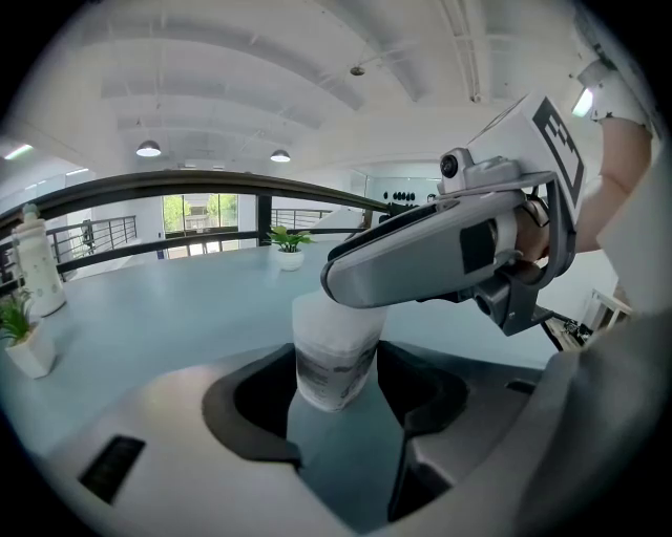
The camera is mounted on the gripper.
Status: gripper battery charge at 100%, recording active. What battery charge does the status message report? The battery charge is reported as 100%.
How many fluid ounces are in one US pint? 16 US fluid ounces
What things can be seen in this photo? There are two small potted plants, a pale bottle, a whitish cup-like object between gripper jaws, another gripper device, a person's arm, railings and hanging lamps.
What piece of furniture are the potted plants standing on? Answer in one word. Table
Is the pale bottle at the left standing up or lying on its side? The bottle is standing upright.
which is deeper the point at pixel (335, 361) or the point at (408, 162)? The point at (408, 162), it's more distant.
